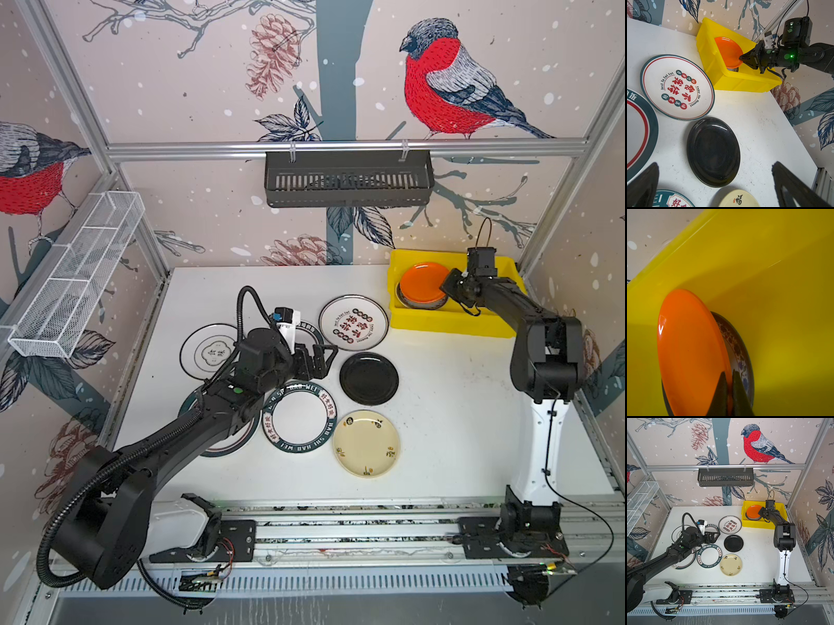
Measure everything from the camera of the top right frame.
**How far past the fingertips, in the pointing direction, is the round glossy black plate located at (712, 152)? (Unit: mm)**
approximately 147 millimetres

